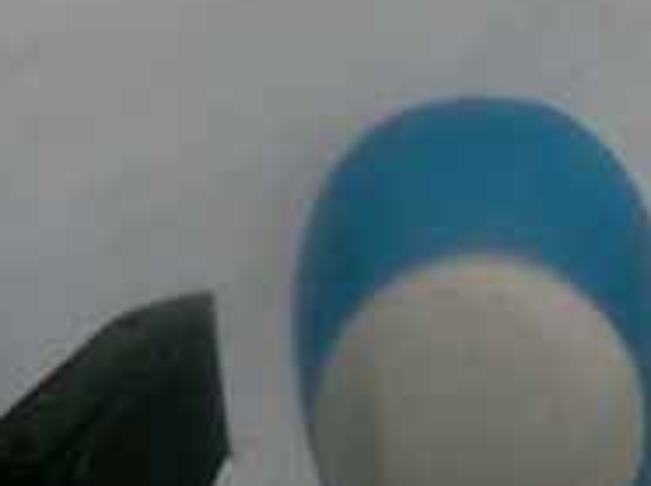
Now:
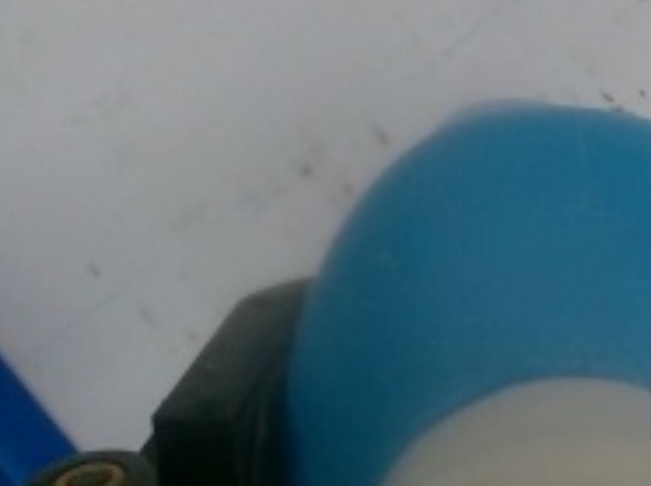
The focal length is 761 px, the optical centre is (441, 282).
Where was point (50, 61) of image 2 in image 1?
[55, 141]
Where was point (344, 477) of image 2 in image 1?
moved
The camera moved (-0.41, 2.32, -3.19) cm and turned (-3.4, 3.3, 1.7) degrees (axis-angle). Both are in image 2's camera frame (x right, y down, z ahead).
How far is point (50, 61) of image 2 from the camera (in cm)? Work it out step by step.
Same point in image 1: (55, 141)
Lens distortion: small
With the camera's turn undone = (55, 141) rotated by (3.4, -3.3, -1.7) degrees = (-12, 101)
Shift in x = -12 − 50 = -62 px
Pixels from centre = -12 − 441 = -453 px
Depth = (focal length × move right − pixels from centre × move ahead) / shift = (761 × (-0.41) − (-453) × (-3.19)) / (-62) = (-312.01 − 1445.07) / (-62) = -1757.08 / (-62) = 28.3 cm
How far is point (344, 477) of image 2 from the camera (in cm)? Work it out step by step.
Same point in image 1: it moved, so can't triangulate
Depth by eye ≈ 7.9 cm
